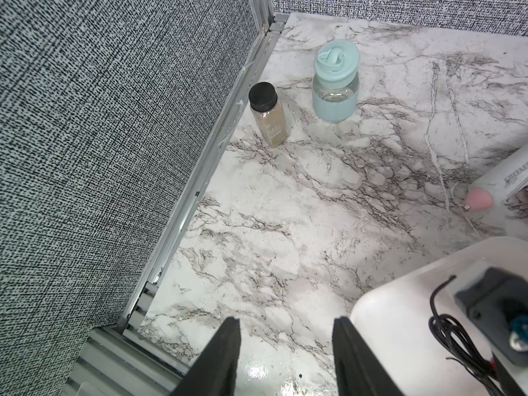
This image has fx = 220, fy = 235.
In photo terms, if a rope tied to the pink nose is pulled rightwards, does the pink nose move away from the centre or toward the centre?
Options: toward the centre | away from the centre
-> away from the centre
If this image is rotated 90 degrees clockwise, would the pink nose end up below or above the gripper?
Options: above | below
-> below
